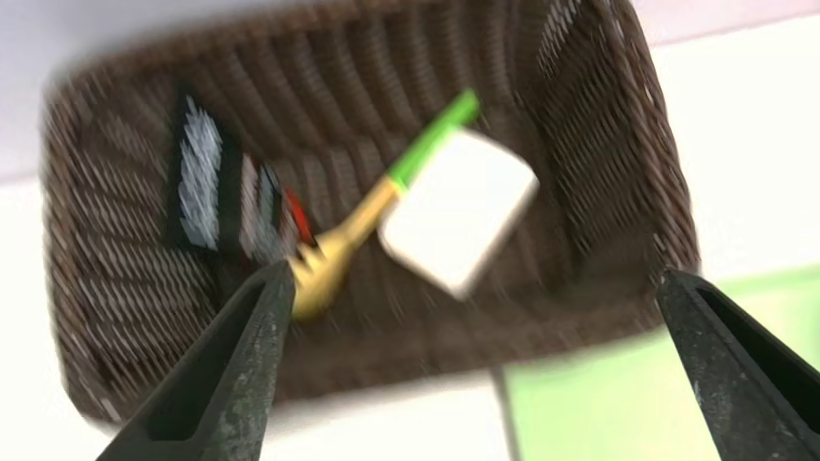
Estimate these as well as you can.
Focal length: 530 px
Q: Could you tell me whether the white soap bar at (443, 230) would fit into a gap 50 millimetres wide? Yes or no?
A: No.
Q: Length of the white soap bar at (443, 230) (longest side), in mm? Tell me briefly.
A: It's about 88 millimetres long.
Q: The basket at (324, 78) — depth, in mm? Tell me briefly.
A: Looks like 297 millimetres.
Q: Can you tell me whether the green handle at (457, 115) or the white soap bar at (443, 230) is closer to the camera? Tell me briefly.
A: The white soap bar, it seems.
